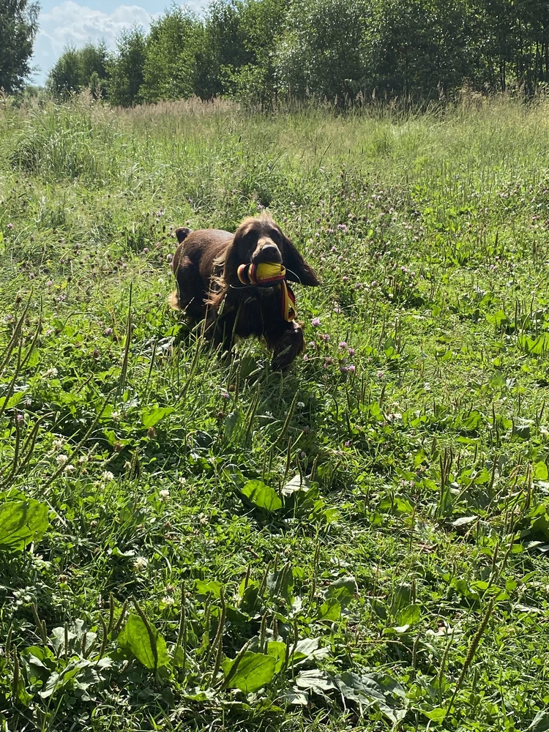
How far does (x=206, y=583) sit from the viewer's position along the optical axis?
6.80ft

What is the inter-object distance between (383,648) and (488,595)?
483 millimetres

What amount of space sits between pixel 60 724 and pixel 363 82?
740 inches

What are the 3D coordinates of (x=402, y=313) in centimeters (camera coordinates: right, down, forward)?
(97, -40, 479)

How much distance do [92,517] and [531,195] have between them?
21.4 ft

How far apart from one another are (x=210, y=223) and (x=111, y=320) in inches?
87.1

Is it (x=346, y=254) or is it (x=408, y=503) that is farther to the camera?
(x=346, y=254)

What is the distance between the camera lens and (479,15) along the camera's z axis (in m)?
17.4

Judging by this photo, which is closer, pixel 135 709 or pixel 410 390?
pixel 135 709

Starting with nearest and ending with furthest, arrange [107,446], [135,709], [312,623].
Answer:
[135,709] → [312,623] → [107,446]

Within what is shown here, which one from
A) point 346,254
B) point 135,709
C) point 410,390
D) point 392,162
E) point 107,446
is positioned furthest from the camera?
point 392,162

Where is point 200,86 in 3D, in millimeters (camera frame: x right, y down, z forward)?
(-3706, -14069, 31891)

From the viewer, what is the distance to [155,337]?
3727mm

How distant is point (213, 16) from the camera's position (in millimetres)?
30828

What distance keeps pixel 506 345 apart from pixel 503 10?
16602 mm

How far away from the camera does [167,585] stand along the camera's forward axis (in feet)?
6.77

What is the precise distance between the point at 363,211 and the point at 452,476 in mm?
4004

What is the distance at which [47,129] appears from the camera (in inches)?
280

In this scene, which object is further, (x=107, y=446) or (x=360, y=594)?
(x=107, y=446)

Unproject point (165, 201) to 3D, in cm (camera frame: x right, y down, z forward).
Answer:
(-108, -162, 625)

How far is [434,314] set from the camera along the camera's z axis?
476 centimetres

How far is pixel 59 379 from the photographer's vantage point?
2.91m

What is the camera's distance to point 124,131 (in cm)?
835
